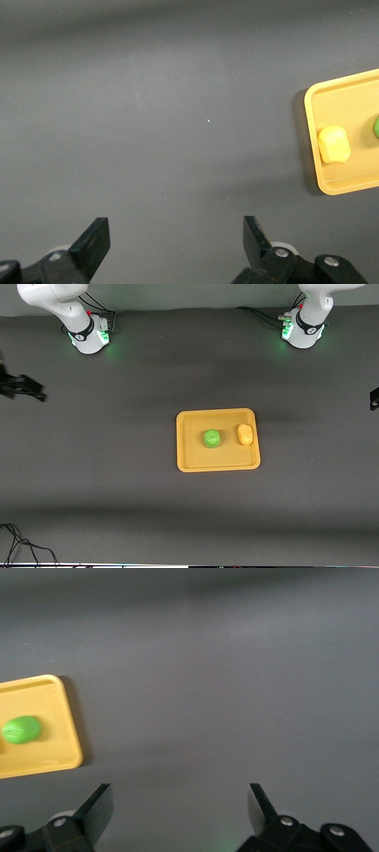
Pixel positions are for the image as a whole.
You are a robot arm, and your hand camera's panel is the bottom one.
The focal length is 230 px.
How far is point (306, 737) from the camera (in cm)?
59.2
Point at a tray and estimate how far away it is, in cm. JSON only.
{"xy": [59, 739], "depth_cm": 64.2}
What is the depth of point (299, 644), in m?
0.553
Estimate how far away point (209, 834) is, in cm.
66.1
